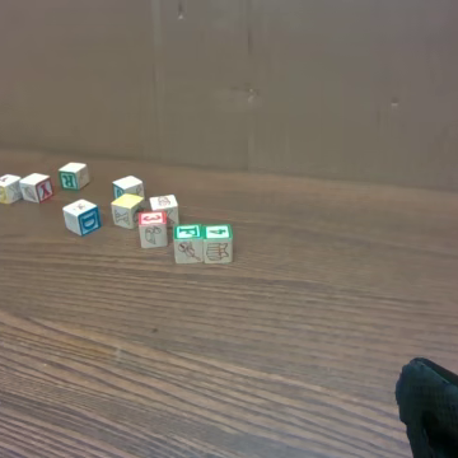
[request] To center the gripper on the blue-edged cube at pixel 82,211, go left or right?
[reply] left
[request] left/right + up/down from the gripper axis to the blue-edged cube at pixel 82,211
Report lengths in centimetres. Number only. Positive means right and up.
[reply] (-15, -11)
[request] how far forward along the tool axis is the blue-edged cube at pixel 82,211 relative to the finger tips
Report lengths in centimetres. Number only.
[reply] 38
